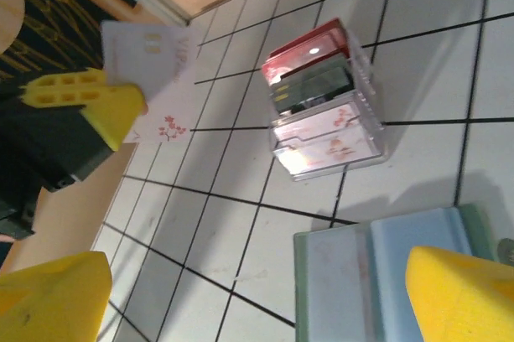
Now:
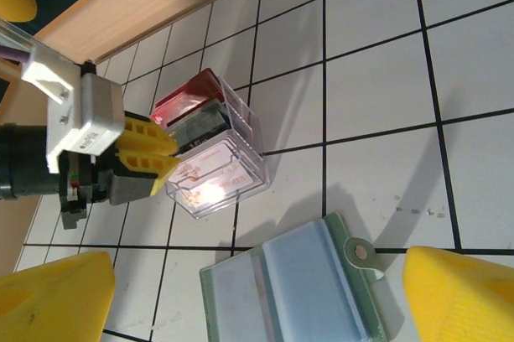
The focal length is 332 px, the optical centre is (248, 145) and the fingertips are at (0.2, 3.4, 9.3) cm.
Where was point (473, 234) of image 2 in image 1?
out of view
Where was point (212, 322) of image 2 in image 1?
[302, 289]
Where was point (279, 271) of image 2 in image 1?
[390, 255]
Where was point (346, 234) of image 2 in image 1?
[486, 230]
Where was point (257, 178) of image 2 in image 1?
[374, 148]
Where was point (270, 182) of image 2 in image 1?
[388, 155]
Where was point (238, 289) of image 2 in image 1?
[336, 263]
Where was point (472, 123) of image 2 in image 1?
out of view
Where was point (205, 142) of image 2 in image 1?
[322, 102]
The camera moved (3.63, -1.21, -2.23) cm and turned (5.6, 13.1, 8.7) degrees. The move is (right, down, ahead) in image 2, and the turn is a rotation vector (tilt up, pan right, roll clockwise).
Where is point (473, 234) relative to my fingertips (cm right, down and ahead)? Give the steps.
In image 1: out of view, so can't triangulate
Depth ≈ 22.6 cm
Right of the camera ≈ 15.5 cm
Down from the camera ≈ 6.1 cm
Offset = (right, down, depth) - fingertips = (15.5, 6.1, 22.6) - (0.2, 3.4, 9.3) = (15.3, 2.7, 13.3) cm
Between the fingers? no
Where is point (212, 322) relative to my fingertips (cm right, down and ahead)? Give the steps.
In image 1: (302, 289)
Lens distortion: small
Corrected for the turn = (302, 289) rotated by (-5.6, -13.1, -8.7) degrees = (251, 322)
Disparity in x = 251 - 212 = 39 px
Pixels from centre = 251 - 248 = 3 px
Depth = (focal length · move right - pixels from centre · move ahead) / disparity = (332 · 3.63 - 3 · (-2.23)) / 39 = (1205.16 - (-6.69)) / 39 = 1211.85 / 39 = 31.1 cm
Right of the camera ≈ -3.4 cm
Down from the camera ≈ 16.8 cm
Offset = (right, down, depth) - fingertips = (-3.4, 16.8, 31.1) - (0.2, 3.4, 9.3) = (-3.6, 13.4, 21.8) cm
Between the fingers? no
